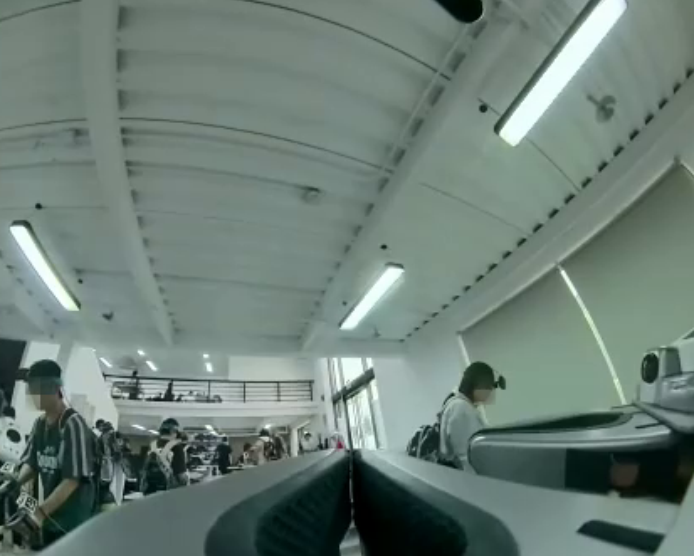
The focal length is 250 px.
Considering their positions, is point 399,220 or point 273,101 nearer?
point 273,101

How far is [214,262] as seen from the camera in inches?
99.21

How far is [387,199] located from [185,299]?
2.623 metres

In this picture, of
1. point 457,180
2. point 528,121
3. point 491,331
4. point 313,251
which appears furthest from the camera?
point 491,331

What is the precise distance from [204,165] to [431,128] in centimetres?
166.1

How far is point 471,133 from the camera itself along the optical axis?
1.843 m

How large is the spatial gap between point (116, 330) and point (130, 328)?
20.8 cm

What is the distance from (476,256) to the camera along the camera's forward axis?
310.8 centimetres

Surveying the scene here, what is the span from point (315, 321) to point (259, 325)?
86.1 cm

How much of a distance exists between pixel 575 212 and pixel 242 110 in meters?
3.479

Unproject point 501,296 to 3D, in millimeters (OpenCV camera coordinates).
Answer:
(2227, 203, 3323)

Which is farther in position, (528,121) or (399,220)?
(399,220)

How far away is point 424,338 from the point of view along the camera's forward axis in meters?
4.500

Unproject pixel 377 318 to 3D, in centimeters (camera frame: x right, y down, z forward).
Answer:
(49.0, 64.4, 403.0)

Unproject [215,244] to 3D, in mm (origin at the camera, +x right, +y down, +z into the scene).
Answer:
(-1268, -358, 2349)

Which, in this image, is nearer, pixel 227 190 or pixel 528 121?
pixel 528 121

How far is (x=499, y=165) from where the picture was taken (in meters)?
2.092

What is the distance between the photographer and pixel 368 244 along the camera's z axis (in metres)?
2.554

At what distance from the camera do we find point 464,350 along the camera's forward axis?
3809mm

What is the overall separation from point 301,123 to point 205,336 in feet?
10.811

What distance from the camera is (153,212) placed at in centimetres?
191.7

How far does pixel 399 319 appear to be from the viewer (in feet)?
13.811

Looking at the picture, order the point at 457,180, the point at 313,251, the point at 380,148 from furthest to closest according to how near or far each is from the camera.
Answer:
the point at 313,251 > the point at 457,180 > the point at 380,148
